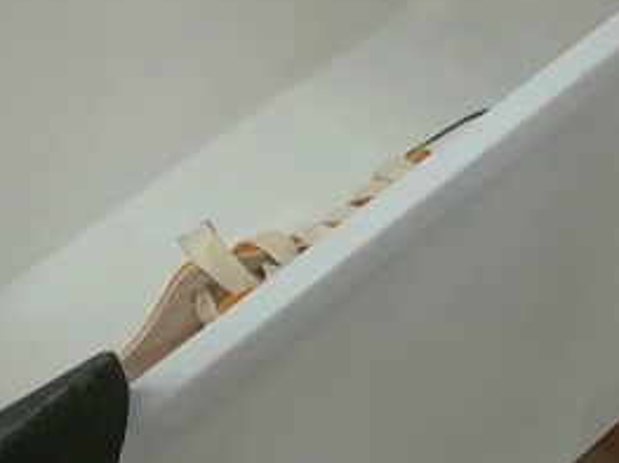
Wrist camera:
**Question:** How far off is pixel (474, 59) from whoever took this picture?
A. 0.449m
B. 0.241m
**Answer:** A

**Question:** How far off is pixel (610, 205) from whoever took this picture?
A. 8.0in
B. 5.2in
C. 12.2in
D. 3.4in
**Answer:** A

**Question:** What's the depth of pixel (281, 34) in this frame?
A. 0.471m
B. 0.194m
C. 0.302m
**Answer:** A

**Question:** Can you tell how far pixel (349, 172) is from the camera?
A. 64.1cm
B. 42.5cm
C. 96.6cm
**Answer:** B

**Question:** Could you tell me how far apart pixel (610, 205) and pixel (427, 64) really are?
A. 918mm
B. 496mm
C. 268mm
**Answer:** C

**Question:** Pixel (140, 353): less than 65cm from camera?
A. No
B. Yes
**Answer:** B

